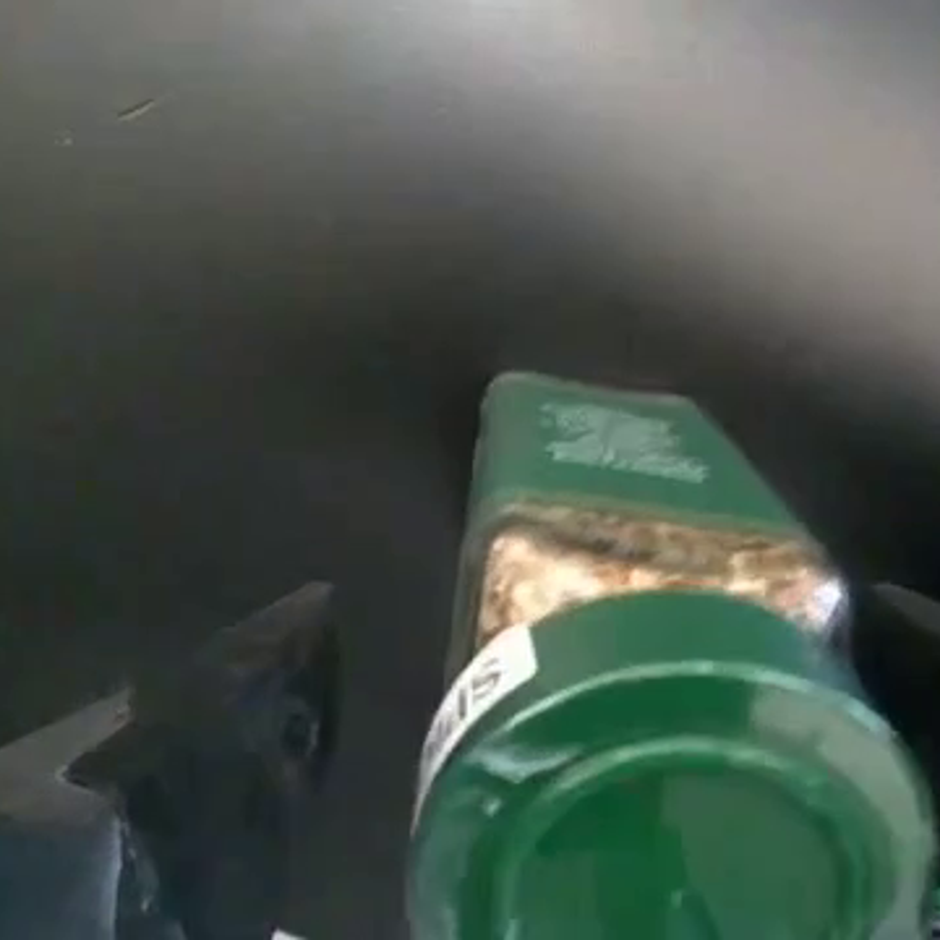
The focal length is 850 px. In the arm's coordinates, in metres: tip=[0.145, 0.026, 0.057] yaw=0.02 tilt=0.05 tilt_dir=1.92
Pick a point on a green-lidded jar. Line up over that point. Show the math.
Green-lidded jar: pixel (659, 761)
Spot straight below the gripper: (609, 619)
Error right in the picture ≈ 0.001 m
Error up in the picture ≈ 0.006 m, after correcting for the viewing angle (in raw pixels, the point is below the landing spot)
Picture right, in the arm's axes = (cos(yaw), sin(yaw)) = (cos(0.02), sin(0.02)) = (1.000, 0.020)
Picture up, in the arm's axes = (-sin(yaw), cos(yaw)) = (-0.020, 1.000)
Move = error right · picture right + error up · picture up = 0.001 · (1.000, 0.020) + 0.006 · (-0.020, 1.000) = (0.001, 0.006) m
Goal = tip + move = (0.145, 0.026) + (0.001, 0.006) = (0.146, 0.032) m
Distance to move = √(0.001² + 0.006²) = 0.006 m
Lined up before the move (within 0.02 m)? 0.006 < 0.02, so yes
